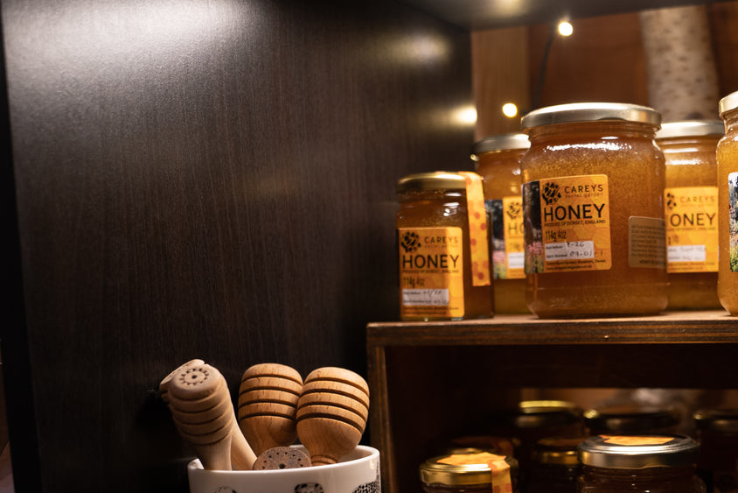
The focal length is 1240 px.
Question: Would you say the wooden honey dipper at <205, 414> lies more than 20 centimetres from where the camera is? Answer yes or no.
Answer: yes

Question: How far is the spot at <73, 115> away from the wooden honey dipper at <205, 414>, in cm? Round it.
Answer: 14 centimetres

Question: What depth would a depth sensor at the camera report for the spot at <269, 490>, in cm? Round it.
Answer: 58 centimetres

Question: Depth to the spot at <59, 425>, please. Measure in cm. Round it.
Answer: 54 centimetres

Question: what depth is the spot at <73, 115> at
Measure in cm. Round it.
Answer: 54 centimetres

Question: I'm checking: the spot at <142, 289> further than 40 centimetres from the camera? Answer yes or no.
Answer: yes

